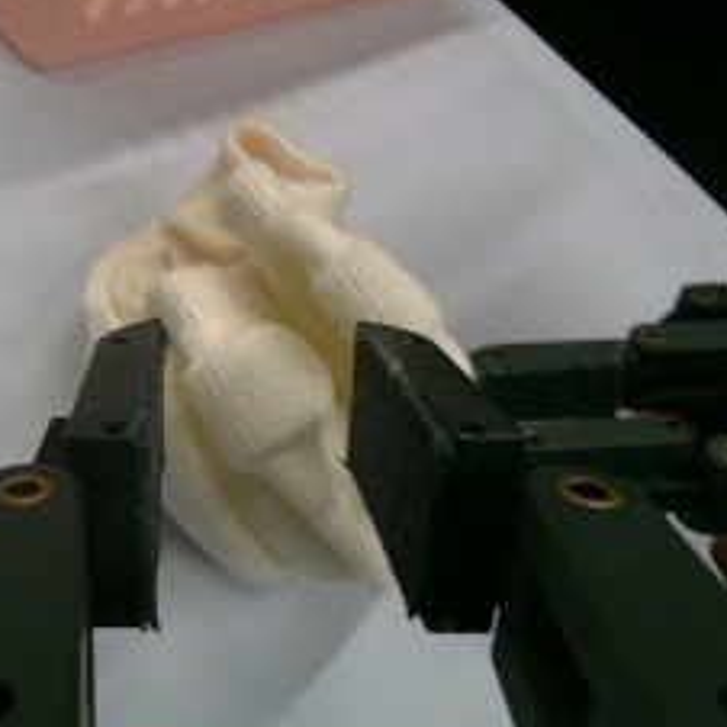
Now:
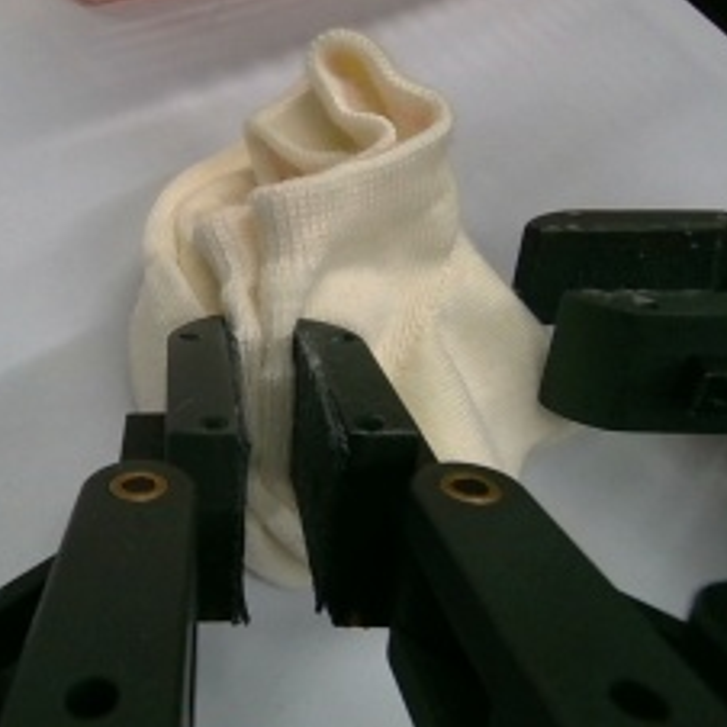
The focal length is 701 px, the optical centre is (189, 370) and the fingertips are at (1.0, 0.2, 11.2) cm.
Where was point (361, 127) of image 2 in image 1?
[275, 192]
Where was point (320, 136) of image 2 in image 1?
[240, 200]
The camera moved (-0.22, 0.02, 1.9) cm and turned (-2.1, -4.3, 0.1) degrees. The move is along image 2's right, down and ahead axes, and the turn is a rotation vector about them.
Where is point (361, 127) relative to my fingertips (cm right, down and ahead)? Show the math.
Same point in image 1: (275, 192)
Lens distortion: small
With the camera's turn undone = (275, 192) rotated by (2.1, 4.3, -0.1) degrees = (330, 162)
Disparity in y = 162 - 127 = 35 px
Pixels from centre = 162 - 370 = -208 px
Depth = (focal length * move down - pixels from centre * move ahead) / disparity = (701 * 0.02 - (-208) * 1.9) / 35 = (14.02 - (-395.2)) / 35 = 409.22 / 35 = 11.7 cm
Right of the camera = (x - centre x) * depth / focal length = (361 - 189) * 11.7 / 701 = 2.9 cm
Down from the camera = (y - centre y) * depth / focal length = (127 - 370) * 11.7 / 701 = -4.1 cm
Offset = (right, down, depth) - fingertips = (2.9, -4.1, 11.7) - (1.0, 0.2, 11.2) = (1.9, -4.3, 0.5) cm
Would closing now pinch that exact spot? no
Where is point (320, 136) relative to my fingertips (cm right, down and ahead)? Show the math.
Same point in image 1: (240, 200)
Lens distortion: small
With the camera's turn undone = (240, 200) rotated by (2.1, 4.3, -0.1) degrees = (294, 171)
Disparity in y = 171 - 136 = 35 px
Pixels from centre = 171 - 370 = -199 px
Depth = (focal length * move down - pixels from centre * move ahead) / disparity = (701 * 0.02 - (-199) * 1.9) / 35 = (14.02 - (-378.1)) / 35 = 392.12 / 35 = 11.2 cm
Right of the camera = (x - centre x) * depth / focal length = (320 - 189) * 11.2 / 701 = 2.1 cm
Down from the camera = (y - centre y) * depth / focal length = (136 - 370) * 11.2 / 701 = -3.7 cm
Offset = (right, down, depth) - fingertips = (2.1, -3.7, 11.2) - (1.0, 0.2, 11.2) = (1.1, -3.9, 0.0) cm
Would closing now pinch that exact spot? no
